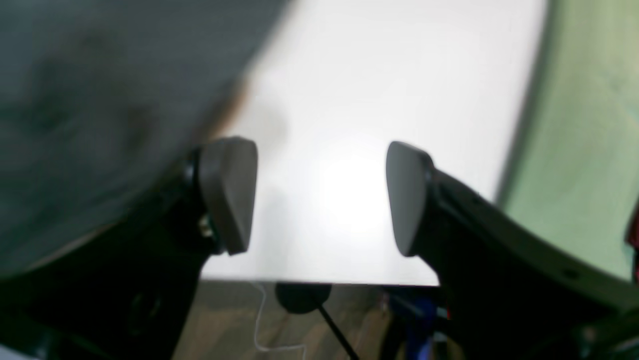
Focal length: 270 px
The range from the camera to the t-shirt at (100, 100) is 10.8 centimetres.
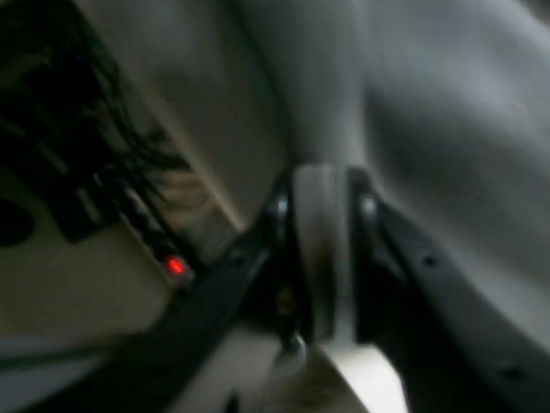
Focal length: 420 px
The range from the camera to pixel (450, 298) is 6.5 centimetres.
